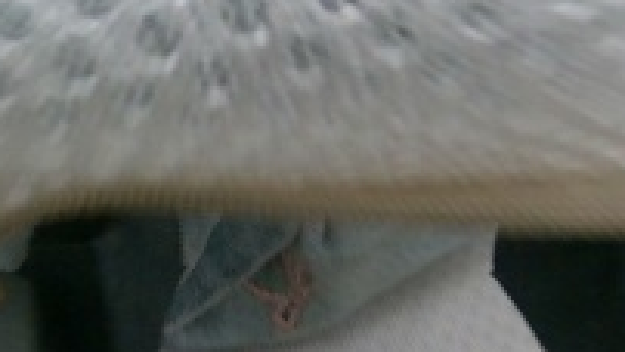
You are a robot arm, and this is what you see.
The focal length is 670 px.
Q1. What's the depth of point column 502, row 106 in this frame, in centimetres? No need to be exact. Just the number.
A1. 7

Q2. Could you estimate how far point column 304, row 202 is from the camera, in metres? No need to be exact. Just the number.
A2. 0.08

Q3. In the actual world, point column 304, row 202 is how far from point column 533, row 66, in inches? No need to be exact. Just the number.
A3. 1

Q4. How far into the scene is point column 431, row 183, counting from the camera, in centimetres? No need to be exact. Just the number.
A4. 8

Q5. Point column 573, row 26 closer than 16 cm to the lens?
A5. yes

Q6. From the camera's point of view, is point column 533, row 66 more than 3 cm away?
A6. yes

